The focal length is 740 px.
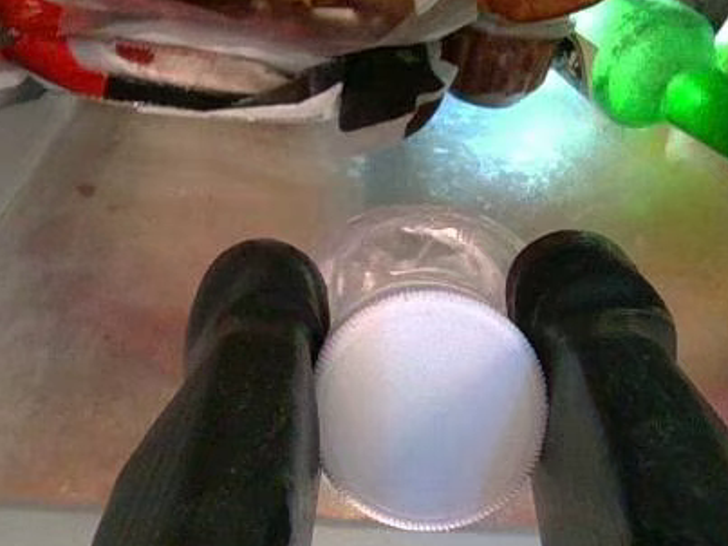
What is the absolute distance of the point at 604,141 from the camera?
37.0 cm

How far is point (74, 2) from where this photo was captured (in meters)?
0.29

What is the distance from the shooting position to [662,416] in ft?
0.22

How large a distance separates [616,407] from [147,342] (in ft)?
0.57

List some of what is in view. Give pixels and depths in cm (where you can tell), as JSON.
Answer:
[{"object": "green bottle", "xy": [678, 85], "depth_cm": 35.4}, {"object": "white lid", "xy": [429, 407], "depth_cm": 8.4}, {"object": "glass shelf", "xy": [145, 326]}]

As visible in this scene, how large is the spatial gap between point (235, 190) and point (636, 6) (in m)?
0.22

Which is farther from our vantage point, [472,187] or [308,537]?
[472,187]

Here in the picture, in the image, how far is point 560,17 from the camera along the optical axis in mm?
318

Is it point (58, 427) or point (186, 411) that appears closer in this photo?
point (186, 411)

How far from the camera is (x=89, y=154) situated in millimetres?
292

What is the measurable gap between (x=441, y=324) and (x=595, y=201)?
0.851 feet

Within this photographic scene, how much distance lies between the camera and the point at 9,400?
19.6 cm

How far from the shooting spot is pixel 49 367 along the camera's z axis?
0.21 meters

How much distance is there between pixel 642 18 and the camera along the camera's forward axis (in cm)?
34.9

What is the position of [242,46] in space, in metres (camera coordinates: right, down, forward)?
(-0.050, -0.094, 0.301)

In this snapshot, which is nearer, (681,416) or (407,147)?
(681,416)

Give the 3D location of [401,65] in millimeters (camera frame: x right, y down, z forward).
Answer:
(16, -88, 309)

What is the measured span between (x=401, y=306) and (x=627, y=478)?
3.2 centimetres
